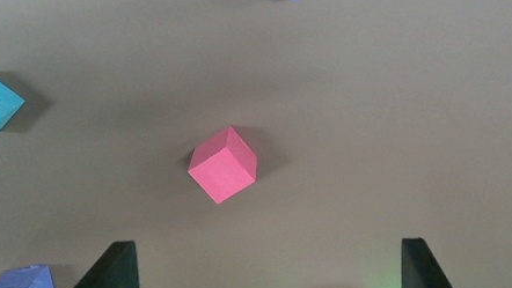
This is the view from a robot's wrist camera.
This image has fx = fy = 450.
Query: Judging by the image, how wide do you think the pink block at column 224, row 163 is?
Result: approximately 0.075 meters
